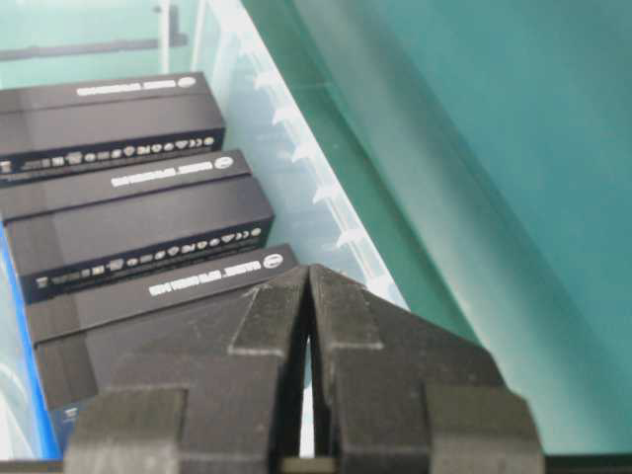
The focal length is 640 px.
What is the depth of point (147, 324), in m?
0.32
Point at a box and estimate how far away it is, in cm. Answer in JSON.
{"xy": [75, 249], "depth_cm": 33.3}
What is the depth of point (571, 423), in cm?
45.9
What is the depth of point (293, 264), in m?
0.36
